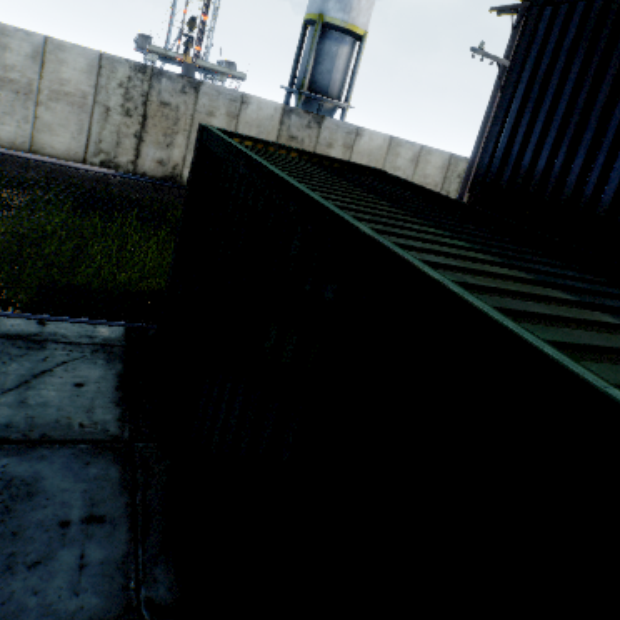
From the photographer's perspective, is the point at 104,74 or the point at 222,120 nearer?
the point at 104,74

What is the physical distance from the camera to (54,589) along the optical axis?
3.92 metres

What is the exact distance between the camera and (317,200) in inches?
111

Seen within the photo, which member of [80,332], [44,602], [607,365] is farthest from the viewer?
[80,332]

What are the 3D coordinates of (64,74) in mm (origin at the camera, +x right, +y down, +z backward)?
(-6077, -5928, -13117)

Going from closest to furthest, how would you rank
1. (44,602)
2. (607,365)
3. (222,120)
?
(607,365) < (44,602) < (222,120)

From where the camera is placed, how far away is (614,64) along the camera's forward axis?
587 centimetres

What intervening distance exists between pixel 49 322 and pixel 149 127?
8.65m

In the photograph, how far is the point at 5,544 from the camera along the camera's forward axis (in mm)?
4153

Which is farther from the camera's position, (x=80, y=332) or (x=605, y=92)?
(x=80, y=332)

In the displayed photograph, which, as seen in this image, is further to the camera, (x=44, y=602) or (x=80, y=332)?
(x=80, y=332)

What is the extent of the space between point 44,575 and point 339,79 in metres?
33.5

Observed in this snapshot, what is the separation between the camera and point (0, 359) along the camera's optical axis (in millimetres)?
6262

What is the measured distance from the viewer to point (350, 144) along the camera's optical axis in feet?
53.1

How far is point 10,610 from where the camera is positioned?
3.73m

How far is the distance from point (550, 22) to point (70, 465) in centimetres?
785

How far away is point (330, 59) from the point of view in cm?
3201

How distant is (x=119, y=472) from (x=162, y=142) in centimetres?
1144

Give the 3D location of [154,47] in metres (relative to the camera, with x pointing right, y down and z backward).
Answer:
(-20.44, -34.93, -68.46)

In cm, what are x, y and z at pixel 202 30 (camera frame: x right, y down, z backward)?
(-1499, -3946, -7213)

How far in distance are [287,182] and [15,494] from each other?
337 centimetres

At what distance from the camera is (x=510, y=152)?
24.3ft

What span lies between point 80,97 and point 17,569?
1248cm
